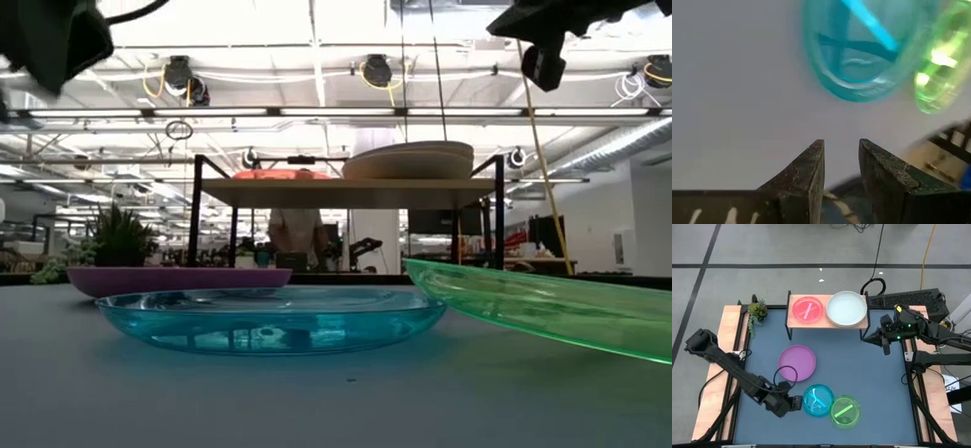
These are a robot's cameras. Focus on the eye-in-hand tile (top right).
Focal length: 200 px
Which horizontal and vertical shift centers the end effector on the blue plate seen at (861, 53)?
2.6 centimeters to the right, then 4.5 centimeters up
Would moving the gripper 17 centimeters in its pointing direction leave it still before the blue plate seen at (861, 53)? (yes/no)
no
